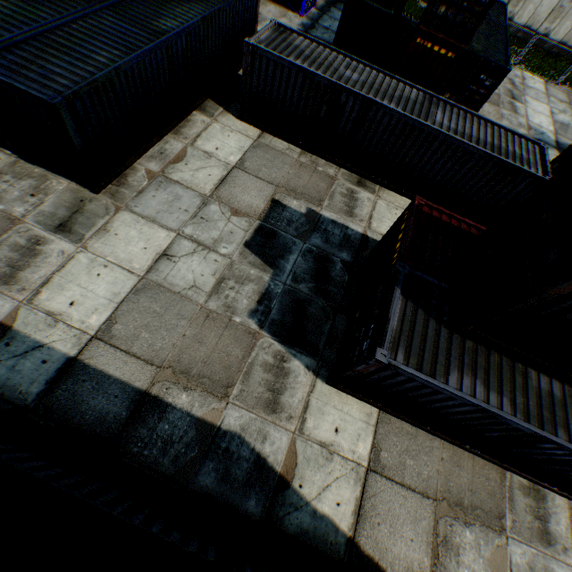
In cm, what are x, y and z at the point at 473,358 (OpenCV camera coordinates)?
(408, 159, 623)

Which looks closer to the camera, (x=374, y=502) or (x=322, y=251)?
(x=374, y=502)

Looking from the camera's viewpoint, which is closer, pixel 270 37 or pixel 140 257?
pixel 140 257

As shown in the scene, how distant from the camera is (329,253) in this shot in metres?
10.5

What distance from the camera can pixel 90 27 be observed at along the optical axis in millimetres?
8992

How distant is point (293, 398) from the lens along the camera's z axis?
25.7ft

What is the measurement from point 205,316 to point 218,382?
76.1 inches

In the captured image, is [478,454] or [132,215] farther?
[132,215]

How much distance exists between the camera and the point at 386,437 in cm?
787

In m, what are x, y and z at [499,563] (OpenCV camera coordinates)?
(5.24, 6.83, 7.04)

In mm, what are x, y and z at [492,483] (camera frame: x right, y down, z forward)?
(5681, 5434, 7887)

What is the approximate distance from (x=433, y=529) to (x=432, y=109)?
13.7m

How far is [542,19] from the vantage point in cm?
2647

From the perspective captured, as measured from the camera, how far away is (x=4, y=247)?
320 inches

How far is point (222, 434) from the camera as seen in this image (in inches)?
279

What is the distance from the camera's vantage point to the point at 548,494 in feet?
26.4

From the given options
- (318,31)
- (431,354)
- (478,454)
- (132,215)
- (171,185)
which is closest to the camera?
(431,354)

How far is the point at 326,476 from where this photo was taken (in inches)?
281

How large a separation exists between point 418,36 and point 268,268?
613 inches

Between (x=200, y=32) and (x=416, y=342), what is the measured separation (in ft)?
43.5

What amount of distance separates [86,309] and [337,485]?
8.01 m

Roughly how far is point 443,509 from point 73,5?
61.1 feet

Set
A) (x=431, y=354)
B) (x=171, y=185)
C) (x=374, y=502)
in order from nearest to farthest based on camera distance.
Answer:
1. (x=431, y=354)
2. (x=374, y=502)
3. (x=171, y=185)
